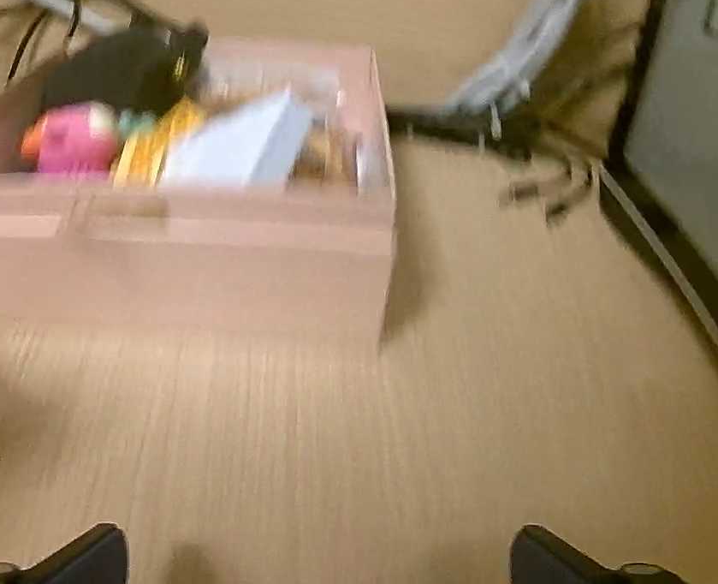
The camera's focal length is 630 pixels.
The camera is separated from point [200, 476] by 7.7 in.
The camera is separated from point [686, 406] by 9.9 in.
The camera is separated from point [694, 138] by 11.4 in.
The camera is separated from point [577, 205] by 15.2 in.
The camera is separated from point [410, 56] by 16.3 in.
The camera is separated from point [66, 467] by 7.5 in.
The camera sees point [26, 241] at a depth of 8.5 in.
